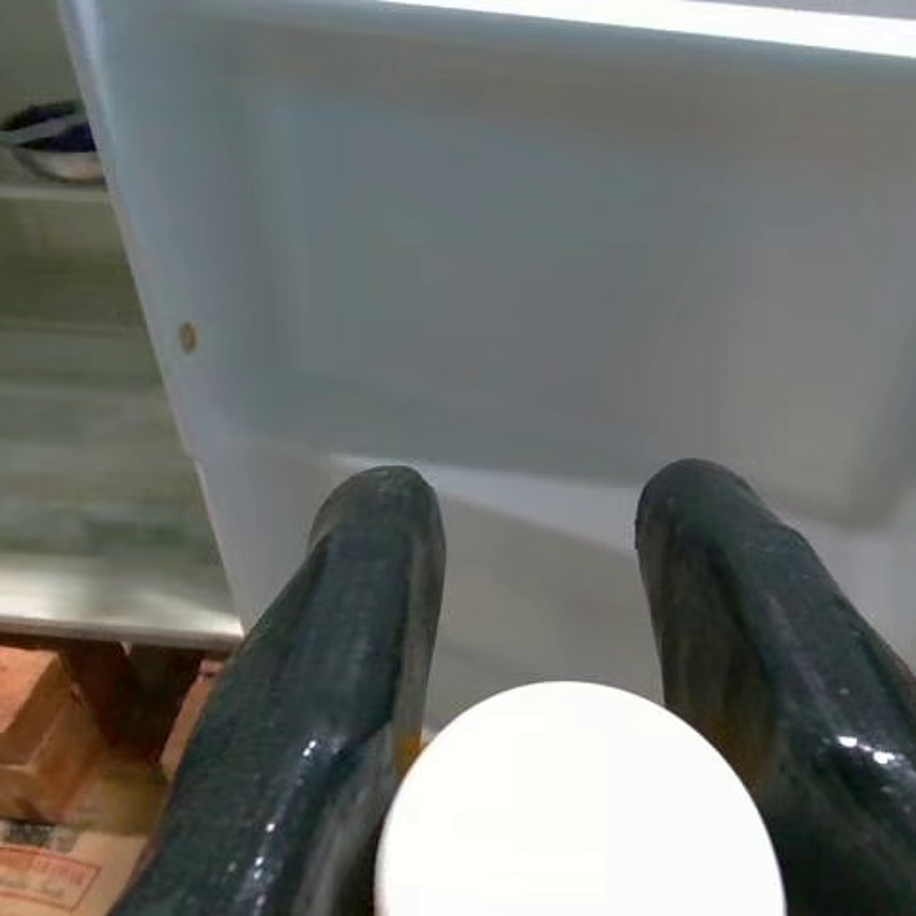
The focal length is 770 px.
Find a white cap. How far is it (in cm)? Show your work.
Location: (565, 800)
Endpoints: (395, 799), (749, 799)
Size in the image = 749 - 395 = 354 px
Physical size ≈ 2.7 cm
Distance = focal length * physical size / size in the image = 770 * 2.7 / 354 = 5.9 cm
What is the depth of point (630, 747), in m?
0.061
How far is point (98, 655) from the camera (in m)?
0.863
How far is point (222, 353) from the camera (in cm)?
38.2
